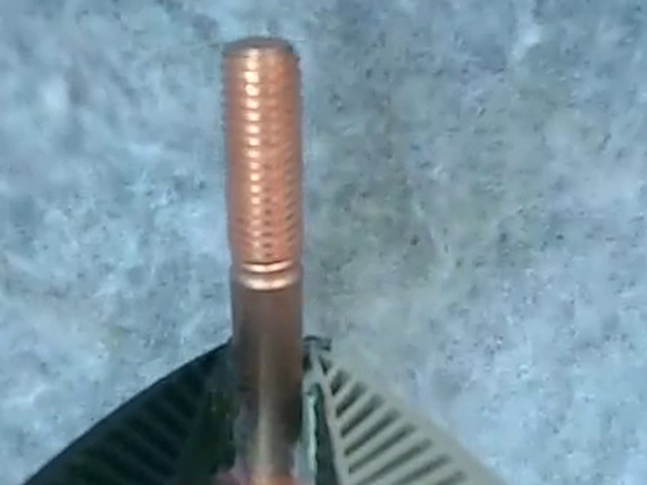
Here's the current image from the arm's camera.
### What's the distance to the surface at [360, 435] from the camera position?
10.5 cm from the camera.

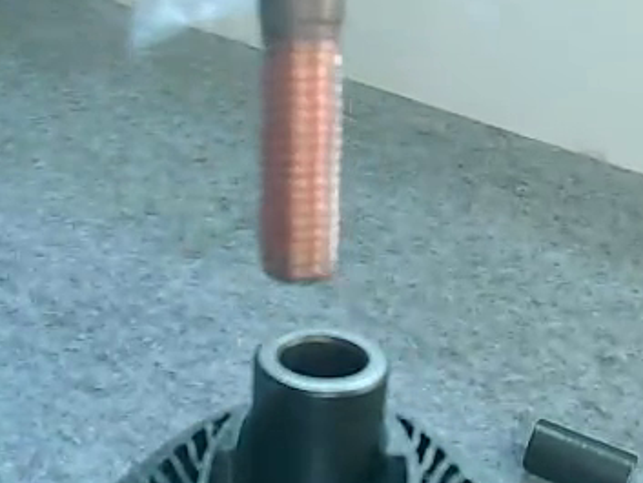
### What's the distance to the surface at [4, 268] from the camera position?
36.9 cm from the camera.

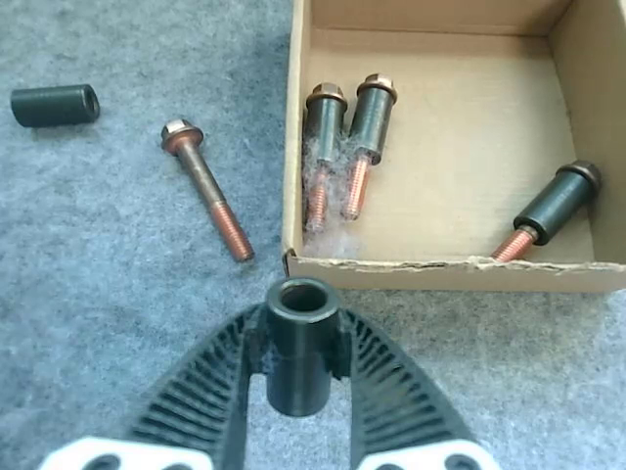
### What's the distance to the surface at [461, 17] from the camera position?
24.2 cm from the camera.

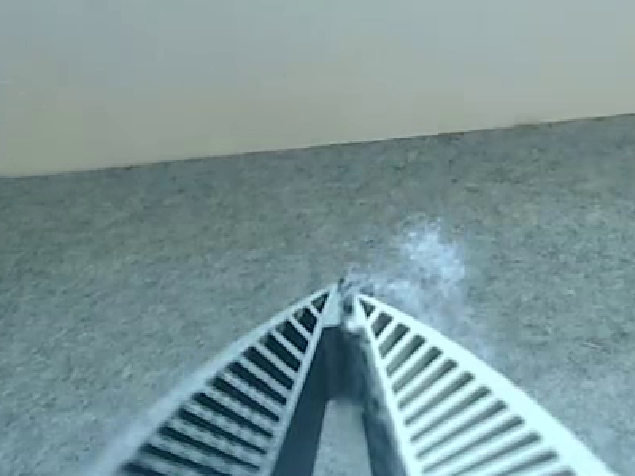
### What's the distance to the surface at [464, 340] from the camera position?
35.7 cm from the camera.

